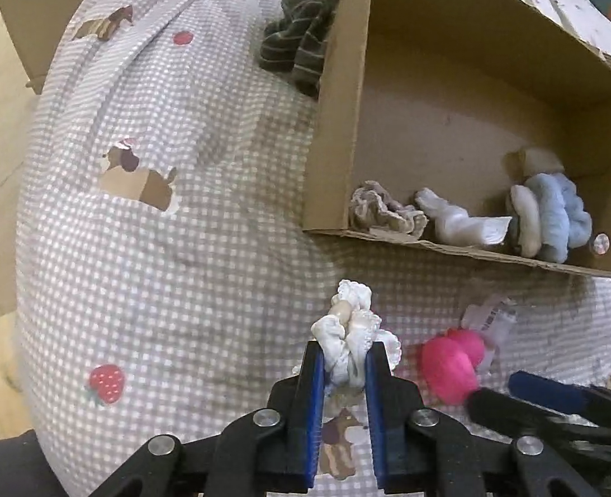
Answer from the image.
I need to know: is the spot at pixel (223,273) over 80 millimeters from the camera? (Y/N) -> Y.
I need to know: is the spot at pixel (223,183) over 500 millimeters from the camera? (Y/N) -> N.
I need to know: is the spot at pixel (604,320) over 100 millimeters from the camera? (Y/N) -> Y.
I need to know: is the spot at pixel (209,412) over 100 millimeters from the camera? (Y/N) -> Y.
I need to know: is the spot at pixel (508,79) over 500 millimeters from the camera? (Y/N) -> N.
